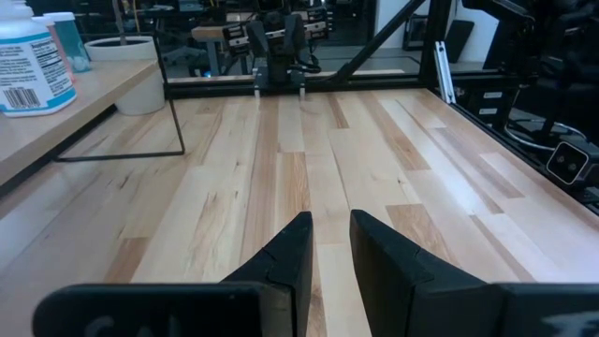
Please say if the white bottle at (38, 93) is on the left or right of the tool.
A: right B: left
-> B
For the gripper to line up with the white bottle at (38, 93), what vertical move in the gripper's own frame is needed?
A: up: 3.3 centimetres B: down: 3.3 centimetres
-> A
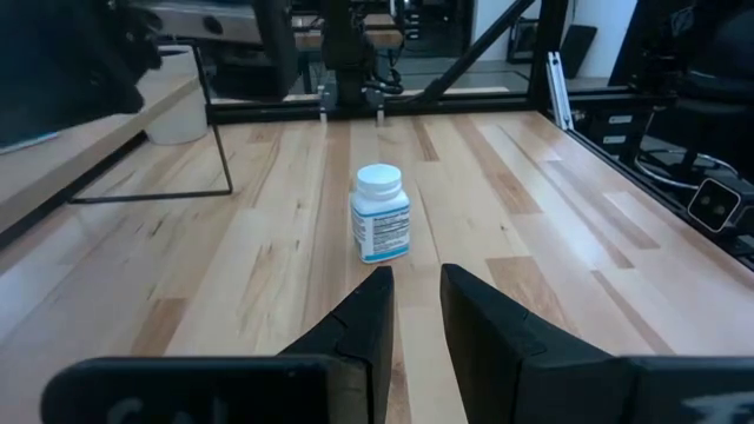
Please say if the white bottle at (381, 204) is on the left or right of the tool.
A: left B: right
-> A
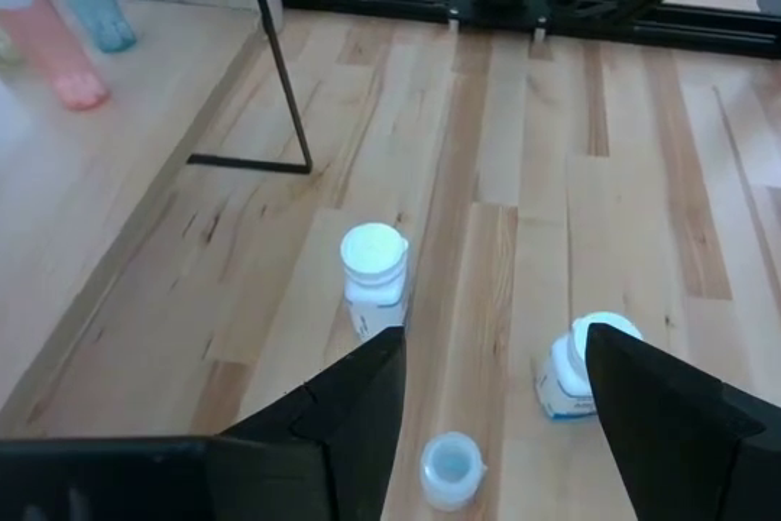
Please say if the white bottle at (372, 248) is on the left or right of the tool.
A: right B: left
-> B
